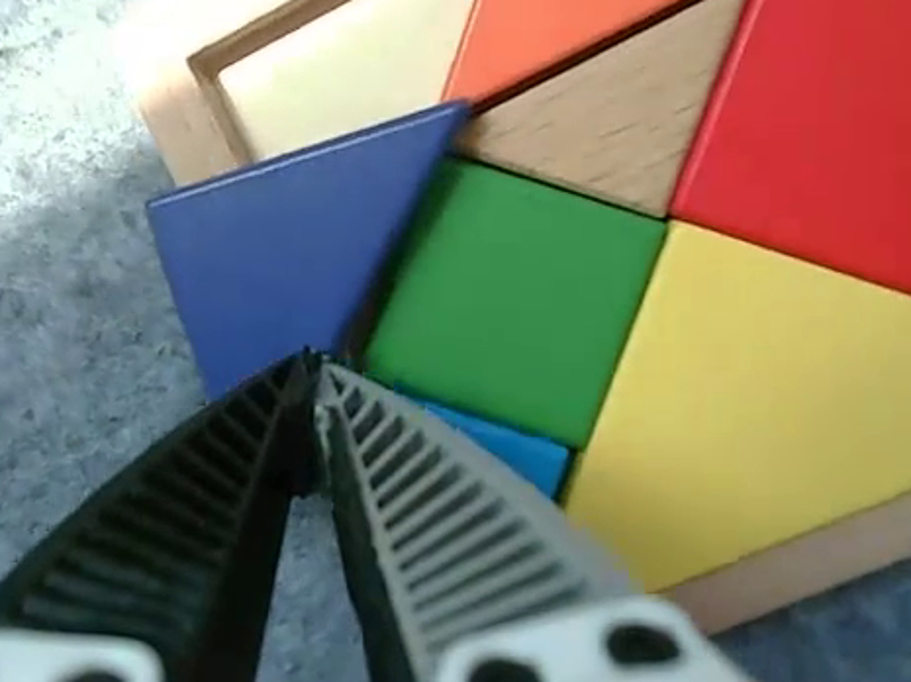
1. If the photo were rotated 90 degrees counterclockwise, would the big red triangle near (839, 155) appear below or above the green square?
Above
2. In a swap of the green square and the blue triangle near (273, 247), is the green square's trip across the image toward the right or left?
Left
3. Counting pixel columns from the left edge, does the blue triangle near (273, 247) come after the middle column?
No
